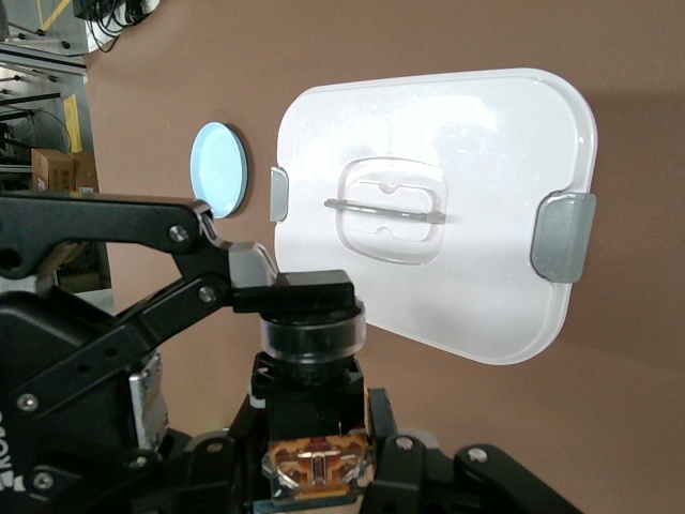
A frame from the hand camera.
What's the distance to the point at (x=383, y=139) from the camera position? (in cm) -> 38.6 centimeters
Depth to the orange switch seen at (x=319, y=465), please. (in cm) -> 13.3 centimeters
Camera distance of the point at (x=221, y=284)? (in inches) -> 5.4 inches
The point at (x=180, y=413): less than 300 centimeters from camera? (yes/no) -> yes
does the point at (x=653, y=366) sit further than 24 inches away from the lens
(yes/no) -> no
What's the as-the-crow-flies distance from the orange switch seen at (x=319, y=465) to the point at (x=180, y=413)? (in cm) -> 112.2 centimeters
